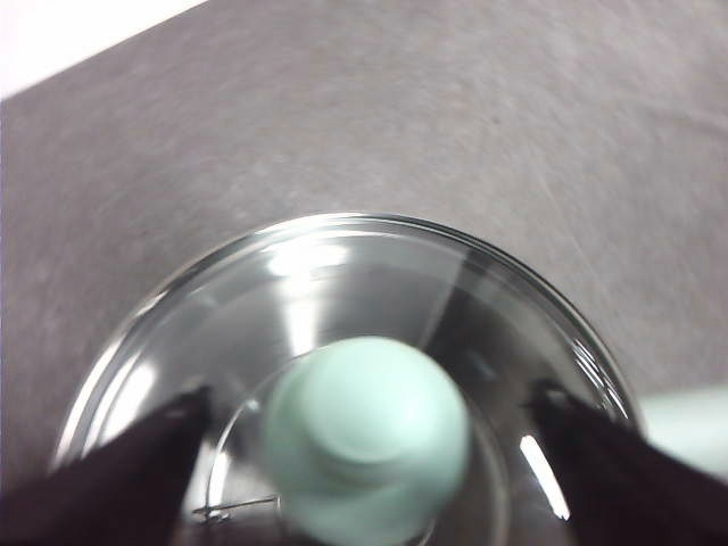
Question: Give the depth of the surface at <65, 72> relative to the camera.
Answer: I'd say 0.421 m.

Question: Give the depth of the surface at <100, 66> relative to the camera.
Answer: I'd say 0.426 m.

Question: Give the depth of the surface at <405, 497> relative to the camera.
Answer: I'd say 0.111 m.

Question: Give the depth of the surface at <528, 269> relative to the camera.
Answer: I'd say 0.179 m.

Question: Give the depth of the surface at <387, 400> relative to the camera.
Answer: I'd say 0.105 m.

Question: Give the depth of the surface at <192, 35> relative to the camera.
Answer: I'd say 0.451 m.

